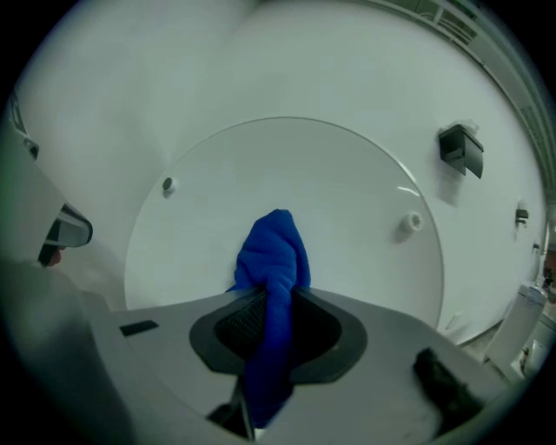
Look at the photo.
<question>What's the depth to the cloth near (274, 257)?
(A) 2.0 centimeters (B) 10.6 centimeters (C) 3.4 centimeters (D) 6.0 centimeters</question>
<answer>B</answer>
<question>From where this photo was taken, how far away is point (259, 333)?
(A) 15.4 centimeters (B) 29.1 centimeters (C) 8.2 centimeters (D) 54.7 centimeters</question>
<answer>C</answer>
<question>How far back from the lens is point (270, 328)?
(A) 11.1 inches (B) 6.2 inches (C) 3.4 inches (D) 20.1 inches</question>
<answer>C</answer>
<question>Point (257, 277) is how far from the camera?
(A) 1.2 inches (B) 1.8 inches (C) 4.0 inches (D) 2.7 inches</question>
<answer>C</answer>
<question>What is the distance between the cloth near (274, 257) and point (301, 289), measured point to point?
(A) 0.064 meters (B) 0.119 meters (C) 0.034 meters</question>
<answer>C</answer>
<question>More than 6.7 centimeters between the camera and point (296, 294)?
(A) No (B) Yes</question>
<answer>B</answer>
